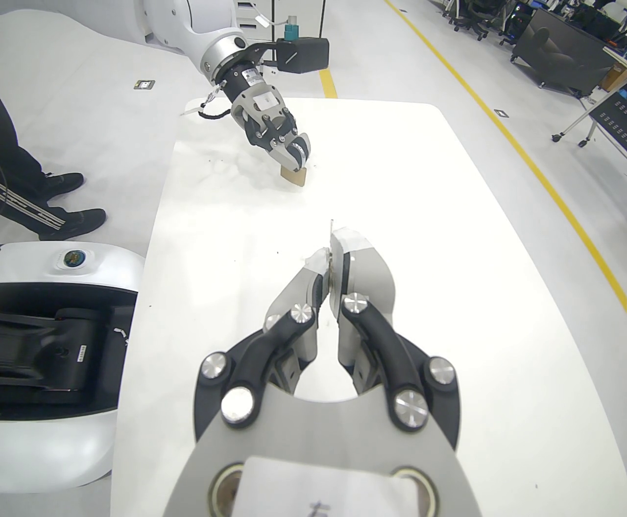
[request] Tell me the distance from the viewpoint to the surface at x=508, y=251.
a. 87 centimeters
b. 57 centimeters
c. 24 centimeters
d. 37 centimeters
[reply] d
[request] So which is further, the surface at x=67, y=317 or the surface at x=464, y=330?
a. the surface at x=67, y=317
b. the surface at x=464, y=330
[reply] a
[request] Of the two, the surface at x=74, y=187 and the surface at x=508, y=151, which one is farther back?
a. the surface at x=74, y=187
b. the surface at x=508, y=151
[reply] b
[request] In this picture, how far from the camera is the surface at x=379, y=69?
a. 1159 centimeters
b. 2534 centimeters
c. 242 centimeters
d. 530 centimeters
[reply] c
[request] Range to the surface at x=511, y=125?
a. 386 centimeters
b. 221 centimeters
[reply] b
